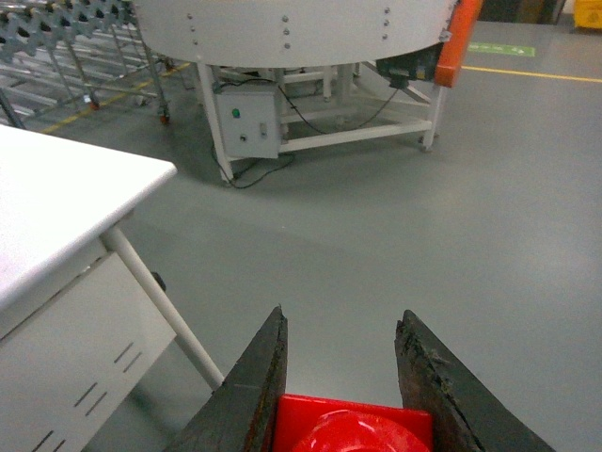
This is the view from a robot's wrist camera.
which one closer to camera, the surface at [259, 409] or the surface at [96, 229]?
surface at [259, 409]
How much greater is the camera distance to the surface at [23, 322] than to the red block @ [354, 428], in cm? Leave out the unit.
51.2
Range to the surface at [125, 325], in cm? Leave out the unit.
74.2
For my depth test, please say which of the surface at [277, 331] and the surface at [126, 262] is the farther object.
surface at [126, 262]
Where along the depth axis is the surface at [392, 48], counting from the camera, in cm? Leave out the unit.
149.6
